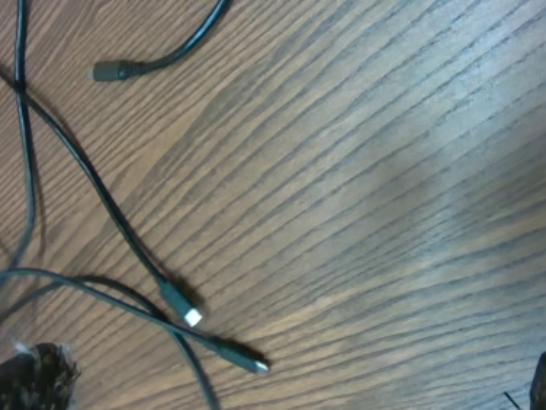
Distance of point <430, 284> relative to point <398, 140> in millimeters? Leave out the unit. 69
Estimate depth: point <9, 198>. Answer in millimeters. Leave out the unit. 341
Judging from the image, how far is point <392, 87> from point <9, 198> in millimeters? Leave out the unit. 276
Tell me the distance between point <278, 393> and point <458, 192>. Answer in millimeters. Leave out the unit. 152
Quick one: point <278, 393> nearer the lens than point <430, 284>? Nope.
is point <386, 70> further away than 400 millimeters from cam Nope.
Checking: how far is point <392, 87> from my camera right now in millimeters? Leave out the unit. 207
